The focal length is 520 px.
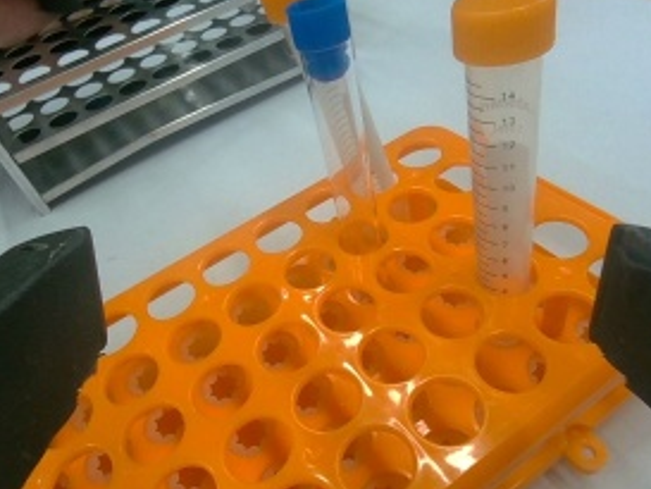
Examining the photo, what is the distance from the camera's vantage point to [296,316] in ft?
0.537

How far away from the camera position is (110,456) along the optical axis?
5.55 inches

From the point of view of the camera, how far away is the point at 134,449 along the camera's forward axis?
0.470 ft

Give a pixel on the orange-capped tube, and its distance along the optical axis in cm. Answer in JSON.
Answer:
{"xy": [504, 144], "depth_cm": 12.4}

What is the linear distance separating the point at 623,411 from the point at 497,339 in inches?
2.47

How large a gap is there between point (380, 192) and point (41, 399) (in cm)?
14.8

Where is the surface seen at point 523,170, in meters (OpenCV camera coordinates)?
(0.049, -0.018, 0.129)

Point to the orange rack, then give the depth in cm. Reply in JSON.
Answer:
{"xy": [306, 404], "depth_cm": 14.7}

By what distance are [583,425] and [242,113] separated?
0.283m

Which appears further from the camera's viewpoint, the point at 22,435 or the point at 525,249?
the point at 525,249

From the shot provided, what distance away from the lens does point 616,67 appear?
1.028ft

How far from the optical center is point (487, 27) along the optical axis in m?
0.106

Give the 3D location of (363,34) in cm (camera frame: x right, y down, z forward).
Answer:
(2.9, -16.4, 40.7)

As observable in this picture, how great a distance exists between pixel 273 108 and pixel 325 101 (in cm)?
21.1

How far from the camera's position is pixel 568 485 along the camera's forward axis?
0.160 meters

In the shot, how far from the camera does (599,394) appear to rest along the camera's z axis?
0.139m

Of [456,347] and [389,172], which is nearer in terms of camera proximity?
[456,347]

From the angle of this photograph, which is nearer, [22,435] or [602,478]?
[22,435]

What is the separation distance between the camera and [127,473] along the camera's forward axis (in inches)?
5.38
